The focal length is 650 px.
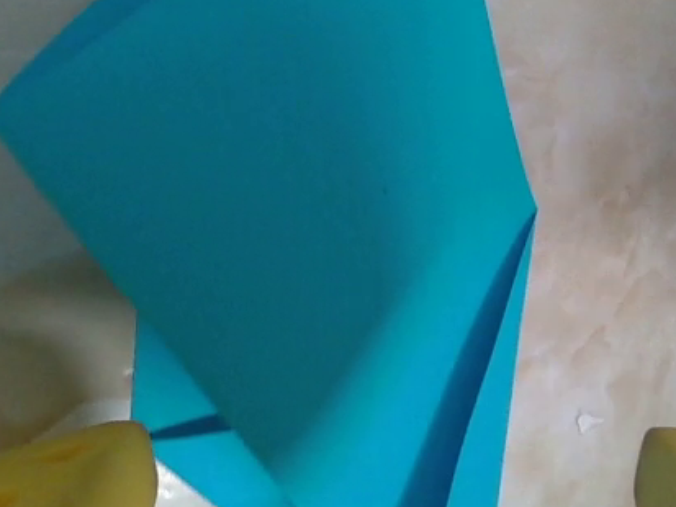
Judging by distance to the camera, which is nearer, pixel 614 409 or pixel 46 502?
pixel 46 502

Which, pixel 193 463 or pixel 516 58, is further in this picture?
pixel 516 58

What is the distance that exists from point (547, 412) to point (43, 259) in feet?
0.465

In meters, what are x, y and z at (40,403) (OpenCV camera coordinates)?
(-0.044, 0.022, 0.100)

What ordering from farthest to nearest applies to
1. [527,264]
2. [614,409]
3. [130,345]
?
[614,409]
[527,264]
[130,345]

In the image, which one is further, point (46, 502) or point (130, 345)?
point (130, 345)

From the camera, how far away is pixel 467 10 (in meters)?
0.124

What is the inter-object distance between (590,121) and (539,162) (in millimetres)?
24

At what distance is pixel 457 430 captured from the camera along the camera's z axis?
0.136 m

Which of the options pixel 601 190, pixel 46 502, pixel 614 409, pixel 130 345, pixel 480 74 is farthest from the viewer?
pixel 614 409

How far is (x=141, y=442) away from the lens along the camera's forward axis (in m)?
0.094

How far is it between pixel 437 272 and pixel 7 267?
7.3 cm

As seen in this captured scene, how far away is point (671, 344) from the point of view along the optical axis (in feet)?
0.740

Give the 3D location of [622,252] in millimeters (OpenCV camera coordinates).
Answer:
(88, 0, 193)

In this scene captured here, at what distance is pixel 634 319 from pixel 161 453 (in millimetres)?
157

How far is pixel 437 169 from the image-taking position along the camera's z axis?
4.84 inches

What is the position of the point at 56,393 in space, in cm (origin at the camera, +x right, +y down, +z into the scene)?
(-4.2, 2.1, 10.1)

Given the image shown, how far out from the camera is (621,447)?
0.215 meters

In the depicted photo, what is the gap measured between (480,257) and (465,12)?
5.1 cm

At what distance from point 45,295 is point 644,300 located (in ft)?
0.595

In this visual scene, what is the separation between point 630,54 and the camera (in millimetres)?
178

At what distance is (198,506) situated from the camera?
11.9cm

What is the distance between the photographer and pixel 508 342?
0.493 feet
